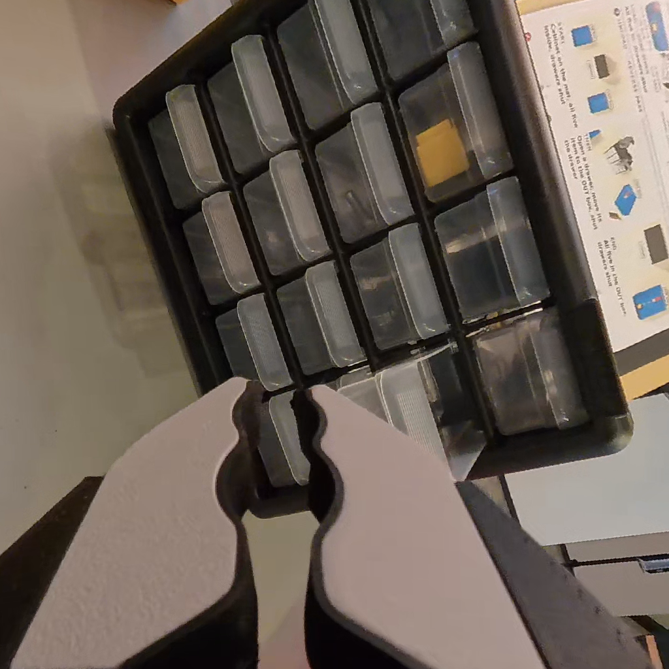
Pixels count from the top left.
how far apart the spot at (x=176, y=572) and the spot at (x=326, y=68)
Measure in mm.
around 276 millimetres
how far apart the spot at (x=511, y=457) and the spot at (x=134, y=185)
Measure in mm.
around 263 millimetres
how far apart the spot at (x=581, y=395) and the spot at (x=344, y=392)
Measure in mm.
around 109 millimetres
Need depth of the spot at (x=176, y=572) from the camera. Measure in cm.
around 6.8 centimetres
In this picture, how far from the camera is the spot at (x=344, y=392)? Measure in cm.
around 22.6 centimetres
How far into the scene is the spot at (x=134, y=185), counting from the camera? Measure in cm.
around 32.7 centimetres
